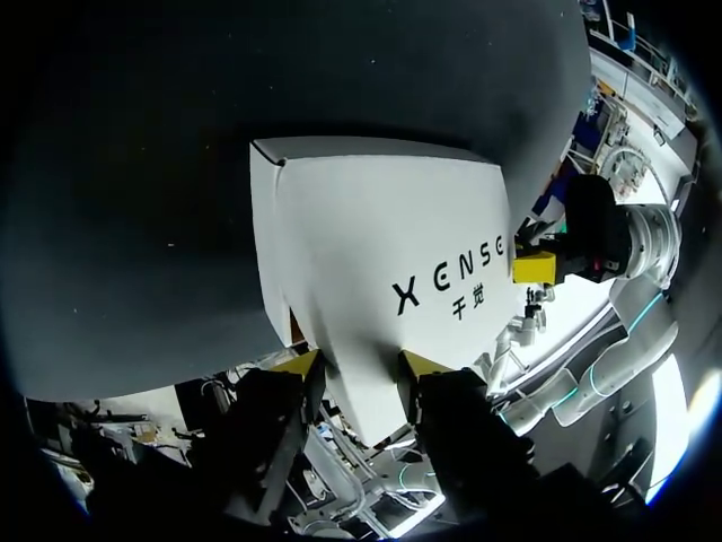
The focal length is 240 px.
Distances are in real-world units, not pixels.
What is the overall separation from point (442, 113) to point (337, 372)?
0.190 meters

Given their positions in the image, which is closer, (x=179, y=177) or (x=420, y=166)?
(x=179, y=177)

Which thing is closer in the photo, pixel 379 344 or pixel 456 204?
pixel 379 344

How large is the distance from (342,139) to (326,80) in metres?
0.035

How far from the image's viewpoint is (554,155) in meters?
0.382

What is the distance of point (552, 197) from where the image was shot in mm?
3206

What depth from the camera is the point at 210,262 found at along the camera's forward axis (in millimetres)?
131

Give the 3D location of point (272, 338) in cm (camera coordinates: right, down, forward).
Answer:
(-9.7, 7.8, 23.5)

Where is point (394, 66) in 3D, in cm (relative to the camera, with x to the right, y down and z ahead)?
(1.9, -11.9, 10.4)

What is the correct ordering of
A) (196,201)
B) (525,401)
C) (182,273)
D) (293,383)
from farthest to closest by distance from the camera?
(525,401)
(182,273)
(196,201)
(293,383)

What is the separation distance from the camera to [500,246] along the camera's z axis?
203mm

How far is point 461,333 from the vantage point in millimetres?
167

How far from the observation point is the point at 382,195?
0.337 feet

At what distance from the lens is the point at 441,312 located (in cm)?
14.5

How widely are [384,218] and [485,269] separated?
12.8 cm

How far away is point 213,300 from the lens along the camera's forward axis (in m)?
0.153

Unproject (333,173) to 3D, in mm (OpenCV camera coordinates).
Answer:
(-11, -35, 87)

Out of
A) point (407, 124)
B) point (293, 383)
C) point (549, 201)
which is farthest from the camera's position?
point (549, 201)

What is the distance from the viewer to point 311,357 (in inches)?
4.08

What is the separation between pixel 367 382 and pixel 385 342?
0.024 meters

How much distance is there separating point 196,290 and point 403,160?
156 millimetres

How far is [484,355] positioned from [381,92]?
1923mm
